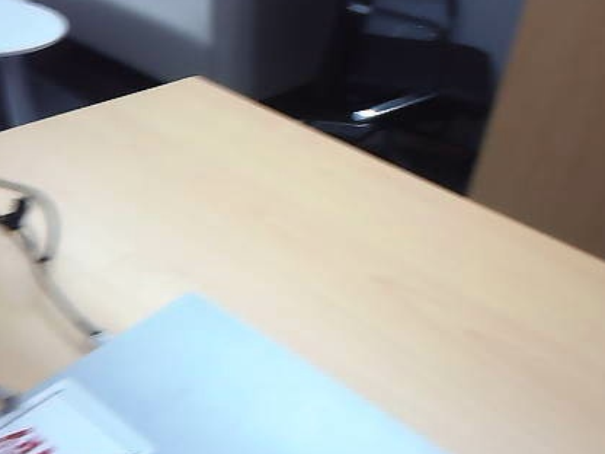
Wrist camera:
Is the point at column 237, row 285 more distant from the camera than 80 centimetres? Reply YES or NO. NO
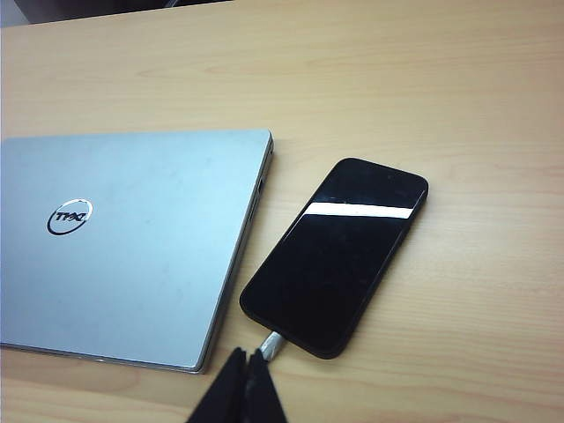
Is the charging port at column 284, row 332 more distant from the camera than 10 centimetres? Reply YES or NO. YES
